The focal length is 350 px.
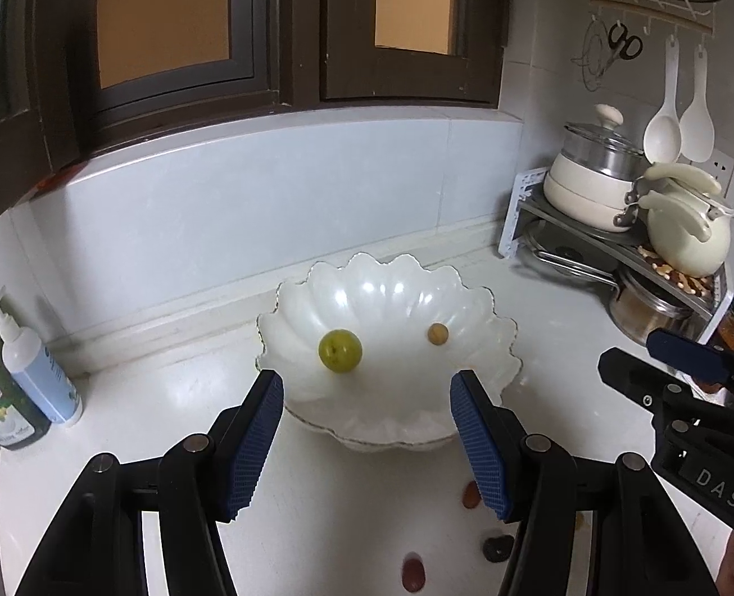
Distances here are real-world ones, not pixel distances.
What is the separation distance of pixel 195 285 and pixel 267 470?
9.62 inches

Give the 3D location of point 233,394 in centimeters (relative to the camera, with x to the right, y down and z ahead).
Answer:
(-15.3, 11.2, 36.7)

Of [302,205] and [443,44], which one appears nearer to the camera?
[302,205]

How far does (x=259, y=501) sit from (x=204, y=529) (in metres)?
0.276

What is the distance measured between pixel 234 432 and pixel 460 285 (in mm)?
396

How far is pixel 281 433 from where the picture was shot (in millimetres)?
333

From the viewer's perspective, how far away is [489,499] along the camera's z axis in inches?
2.80

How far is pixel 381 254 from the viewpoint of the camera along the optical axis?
524mm

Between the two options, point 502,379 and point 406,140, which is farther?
point 406,140

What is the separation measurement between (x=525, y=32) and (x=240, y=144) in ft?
1.718

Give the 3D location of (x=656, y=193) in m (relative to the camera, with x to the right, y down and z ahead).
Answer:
(0.404, -0.141, 0.339)

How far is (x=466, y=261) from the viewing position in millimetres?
601

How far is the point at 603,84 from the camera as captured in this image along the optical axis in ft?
1.315

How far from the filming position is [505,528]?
250 mm

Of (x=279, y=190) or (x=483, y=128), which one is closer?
(x=279, y=190)

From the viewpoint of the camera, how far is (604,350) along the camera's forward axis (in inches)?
16.89

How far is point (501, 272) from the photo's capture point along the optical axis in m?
0.576

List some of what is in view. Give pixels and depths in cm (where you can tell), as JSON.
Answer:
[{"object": "green round fruit", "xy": [340, 350], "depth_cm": 36.6}, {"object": "small tan fruit", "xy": [436, 333], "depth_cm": 41.8}, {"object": "white scalloped bowl", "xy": [494, 356], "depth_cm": 36.9}, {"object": "pump bottle", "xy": [36, 373]}]
